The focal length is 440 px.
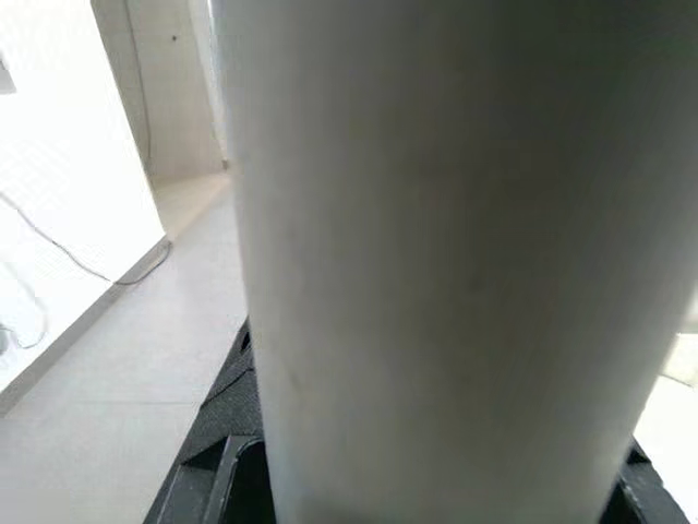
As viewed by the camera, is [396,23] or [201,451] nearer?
[396,23]

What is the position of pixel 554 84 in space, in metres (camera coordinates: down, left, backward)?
(-0.017, -0.020, -0.043)

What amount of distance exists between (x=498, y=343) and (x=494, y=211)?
0.57 inches

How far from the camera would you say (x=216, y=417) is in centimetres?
6.7

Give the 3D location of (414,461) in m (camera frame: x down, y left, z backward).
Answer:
(0.026, -0.008, -0.056)

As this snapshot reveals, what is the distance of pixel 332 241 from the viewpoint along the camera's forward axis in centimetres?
4.9

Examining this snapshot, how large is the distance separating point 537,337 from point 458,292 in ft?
0.034

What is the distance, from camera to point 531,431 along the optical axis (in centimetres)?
5.3

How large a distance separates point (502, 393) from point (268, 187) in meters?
0.036

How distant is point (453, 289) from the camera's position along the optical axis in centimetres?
4.7

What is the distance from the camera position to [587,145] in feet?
0.146

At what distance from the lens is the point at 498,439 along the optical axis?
53 millimetres

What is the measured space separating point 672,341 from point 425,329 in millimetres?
34

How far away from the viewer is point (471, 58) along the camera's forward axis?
0.043m

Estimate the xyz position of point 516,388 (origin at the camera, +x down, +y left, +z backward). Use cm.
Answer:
(1.5, -1.9, -5.0)

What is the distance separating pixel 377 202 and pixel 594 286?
0.082 feet

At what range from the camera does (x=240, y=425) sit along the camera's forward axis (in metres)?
0.065

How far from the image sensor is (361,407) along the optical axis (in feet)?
0.178
